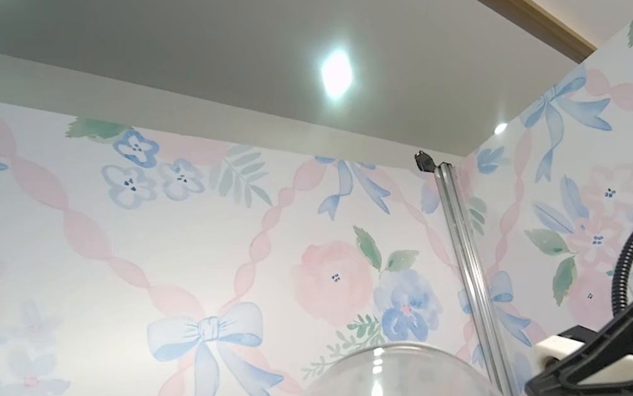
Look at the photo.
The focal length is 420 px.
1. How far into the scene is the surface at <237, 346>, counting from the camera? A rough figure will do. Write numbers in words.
Five hundred ninety-seven millimetres.
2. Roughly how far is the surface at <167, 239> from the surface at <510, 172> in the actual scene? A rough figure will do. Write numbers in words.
Six hundred two millimetres.
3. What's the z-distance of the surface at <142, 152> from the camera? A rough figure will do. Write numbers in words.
Six hundred sixty-nine millimetres.
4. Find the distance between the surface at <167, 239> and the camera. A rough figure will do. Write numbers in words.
Six hundred twenty-nine millimetres.
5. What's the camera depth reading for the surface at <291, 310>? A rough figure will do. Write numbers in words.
Six hundred fifty-three millimetres.
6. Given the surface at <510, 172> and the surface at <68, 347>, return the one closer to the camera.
The surface at <68, 347>.
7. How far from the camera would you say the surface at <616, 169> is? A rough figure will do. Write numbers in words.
Six hundred three millimetres.
